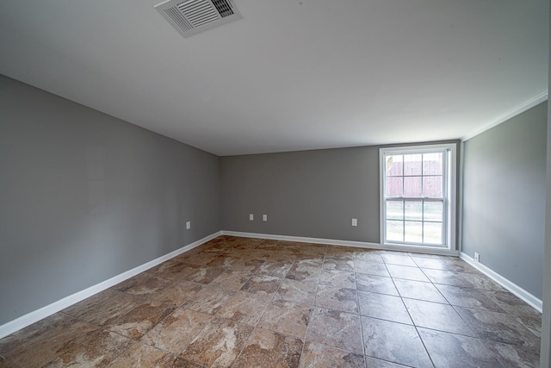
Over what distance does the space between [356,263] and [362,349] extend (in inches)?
59.5

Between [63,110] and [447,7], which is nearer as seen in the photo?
[447,7]

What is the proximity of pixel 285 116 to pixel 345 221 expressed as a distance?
7.93 ft

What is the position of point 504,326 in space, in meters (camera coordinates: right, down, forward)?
(1.93, 1.19, 1.51)

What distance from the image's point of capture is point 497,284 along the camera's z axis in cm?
208

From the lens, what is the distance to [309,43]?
109 cm

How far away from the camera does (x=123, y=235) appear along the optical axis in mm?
2326

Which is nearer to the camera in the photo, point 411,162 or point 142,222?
point 142,222

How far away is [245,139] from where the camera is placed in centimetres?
299

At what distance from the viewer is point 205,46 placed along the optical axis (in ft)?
3.68

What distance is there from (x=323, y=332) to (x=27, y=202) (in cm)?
278

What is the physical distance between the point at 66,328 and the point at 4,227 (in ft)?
3.21

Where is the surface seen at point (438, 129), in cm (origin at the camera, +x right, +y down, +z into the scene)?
(225, -75, 247)

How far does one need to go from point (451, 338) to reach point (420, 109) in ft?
6.71

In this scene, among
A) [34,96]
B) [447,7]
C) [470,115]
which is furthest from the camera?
[470,115]

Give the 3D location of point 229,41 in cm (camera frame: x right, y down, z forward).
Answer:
(-28, -86, 109)

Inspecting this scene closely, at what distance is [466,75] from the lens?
4.31ft

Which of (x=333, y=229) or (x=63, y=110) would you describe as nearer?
(x=63, y=110)

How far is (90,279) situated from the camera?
1.99 metres

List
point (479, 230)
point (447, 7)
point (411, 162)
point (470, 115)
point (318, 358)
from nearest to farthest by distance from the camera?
point (447, 7) → point (318, 358) → point (470, 115) → point (479, 230) → point (411, 162)

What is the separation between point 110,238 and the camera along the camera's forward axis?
7.17 ft

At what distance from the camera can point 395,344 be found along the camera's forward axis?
4.45 feet

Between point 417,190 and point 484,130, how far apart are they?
119cm
